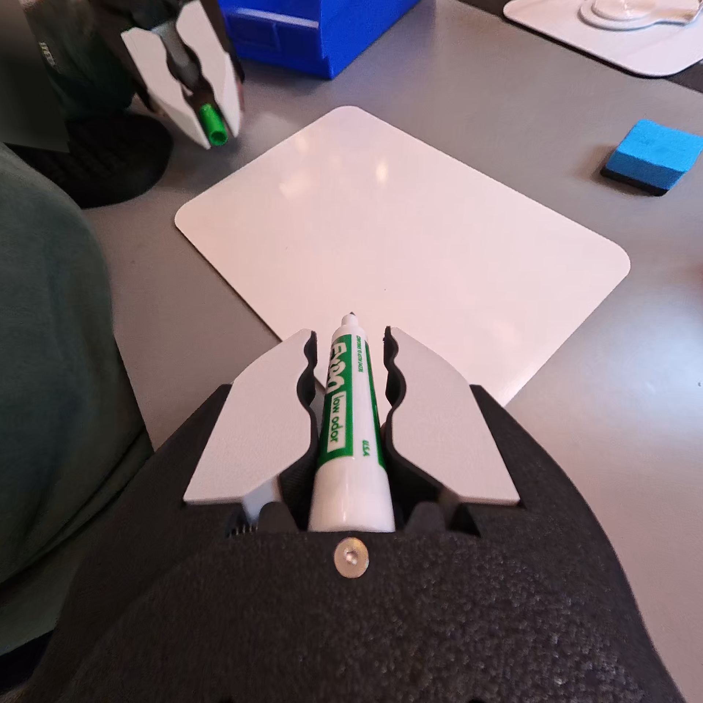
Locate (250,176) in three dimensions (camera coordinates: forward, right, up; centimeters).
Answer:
(29.3, -10.1, 17.4)

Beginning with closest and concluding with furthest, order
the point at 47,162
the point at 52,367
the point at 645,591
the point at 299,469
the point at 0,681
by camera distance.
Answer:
the point at 299,469, the point at 645,591, the point at 52,367, the point at 0,681, the point at 47,162

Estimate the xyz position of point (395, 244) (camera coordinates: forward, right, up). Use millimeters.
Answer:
(241, 36, 87)

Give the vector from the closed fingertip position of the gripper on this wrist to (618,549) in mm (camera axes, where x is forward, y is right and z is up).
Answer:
(3, 134, -107)

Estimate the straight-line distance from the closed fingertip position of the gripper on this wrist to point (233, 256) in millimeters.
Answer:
165

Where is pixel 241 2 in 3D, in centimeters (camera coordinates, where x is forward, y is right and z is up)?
(39.6, -14.7, 46.9)

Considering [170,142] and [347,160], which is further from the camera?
[170,142]

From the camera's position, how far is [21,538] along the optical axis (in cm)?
16.9

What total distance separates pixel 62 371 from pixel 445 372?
0.238m

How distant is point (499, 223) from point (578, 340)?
4.35 inches

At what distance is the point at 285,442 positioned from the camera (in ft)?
0.245

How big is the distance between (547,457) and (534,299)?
171 millimetres

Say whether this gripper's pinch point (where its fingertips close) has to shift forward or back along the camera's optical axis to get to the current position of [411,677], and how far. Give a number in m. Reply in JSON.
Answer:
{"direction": "back", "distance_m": 0.106}

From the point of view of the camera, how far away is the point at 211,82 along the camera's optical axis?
24.2 centimetres

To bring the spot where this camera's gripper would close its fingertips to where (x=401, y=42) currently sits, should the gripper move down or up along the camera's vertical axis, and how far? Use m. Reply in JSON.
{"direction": "up", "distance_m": 0.383}

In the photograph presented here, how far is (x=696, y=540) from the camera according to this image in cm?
14.6

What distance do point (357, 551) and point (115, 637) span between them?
3.6 cm

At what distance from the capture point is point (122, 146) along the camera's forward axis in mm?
307

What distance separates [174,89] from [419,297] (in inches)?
10.34

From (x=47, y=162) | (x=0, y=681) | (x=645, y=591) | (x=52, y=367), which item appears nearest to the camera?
(x=645, y=591)

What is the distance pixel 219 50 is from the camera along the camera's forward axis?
0.790 feet

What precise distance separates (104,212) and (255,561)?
37.9 cm

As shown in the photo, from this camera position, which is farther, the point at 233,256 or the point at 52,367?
the point at 233,256

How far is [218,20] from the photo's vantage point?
0.782 ft

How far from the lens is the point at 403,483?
0.071 m

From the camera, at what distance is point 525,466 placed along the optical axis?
0.225 feet
